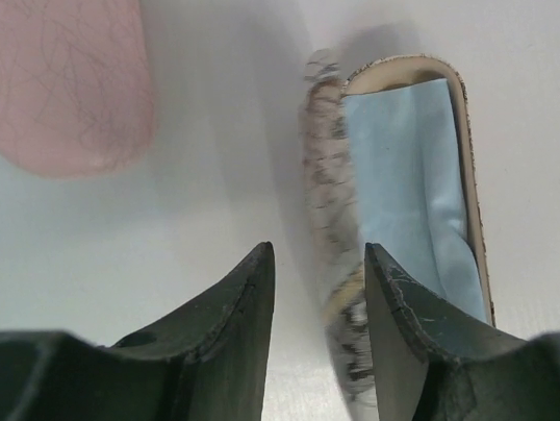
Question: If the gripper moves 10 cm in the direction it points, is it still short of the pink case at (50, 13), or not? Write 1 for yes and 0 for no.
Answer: 0

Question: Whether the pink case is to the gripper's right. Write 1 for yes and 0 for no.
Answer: 0

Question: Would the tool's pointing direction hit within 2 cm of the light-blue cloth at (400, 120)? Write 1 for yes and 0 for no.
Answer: 0

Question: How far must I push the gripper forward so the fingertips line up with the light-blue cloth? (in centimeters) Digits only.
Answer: 8.0

